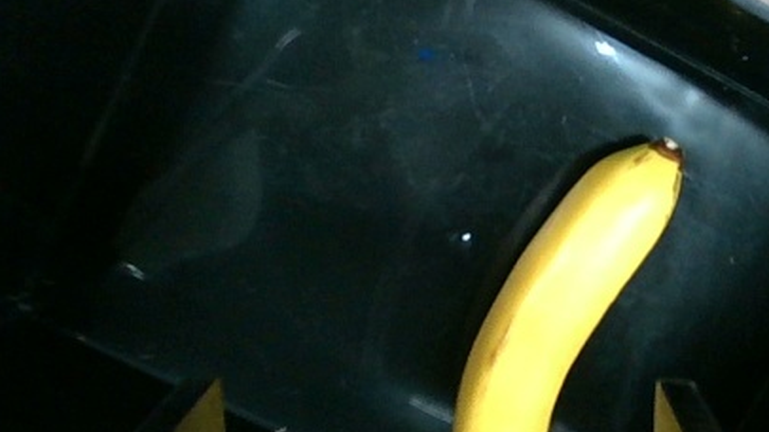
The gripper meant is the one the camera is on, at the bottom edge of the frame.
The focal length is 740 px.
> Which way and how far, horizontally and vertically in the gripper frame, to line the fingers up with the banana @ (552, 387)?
3.5 cm right, then 3.9 cm down
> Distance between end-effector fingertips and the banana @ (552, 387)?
Approximately 12.2 cm
